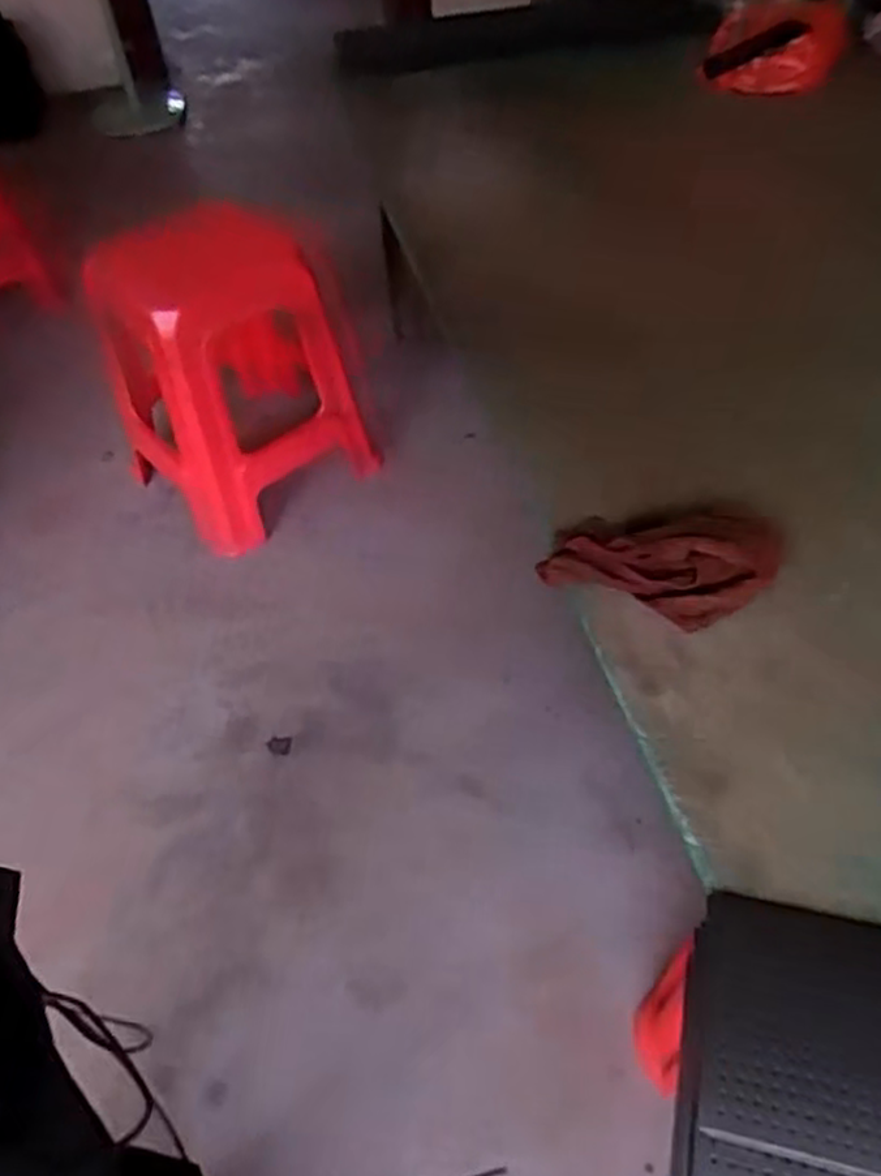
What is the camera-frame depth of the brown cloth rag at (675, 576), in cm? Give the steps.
Edges: (539, 578), (783, 546)
Actual size across the line of sight ≈ 20.2 cm
Size in the image = √((783 - 539)² + (578 - 546)²) = 246 px
Focal length ≈ 880 px
Depth = focal length × actual size / size in the image = 880 × 20.2 / 246 = 72.3 cm
